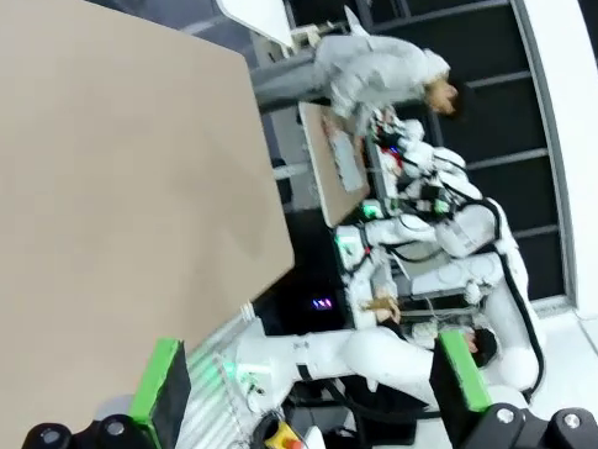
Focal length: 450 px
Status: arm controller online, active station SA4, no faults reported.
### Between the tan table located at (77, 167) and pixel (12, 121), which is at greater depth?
I think the tan table located at (77, 167).

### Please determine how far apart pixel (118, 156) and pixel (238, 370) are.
Around 63.4 cm, point to point.

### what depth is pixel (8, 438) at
It's 36.0 cm away.

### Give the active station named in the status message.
The active station is SA4.

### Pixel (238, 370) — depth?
105.0 cm, roughly.

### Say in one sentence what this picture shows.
A sideways view of a lab or workshop shows a tan tabletop, several white robot arms, people in the background, and black-and-green gripper fingers at the bottom edge.

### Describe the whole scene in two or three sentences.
The view is rotated, with a large, bare tan surface filling the left side and black gripper fingers with bright green parts along the bottom. To the right are several white robot arms with black cables, some showing green lights. A person in light clothing stands by another tan table in the background, with dark window-like panels behind, and another person's dark-haired head is partly visible among the arms.

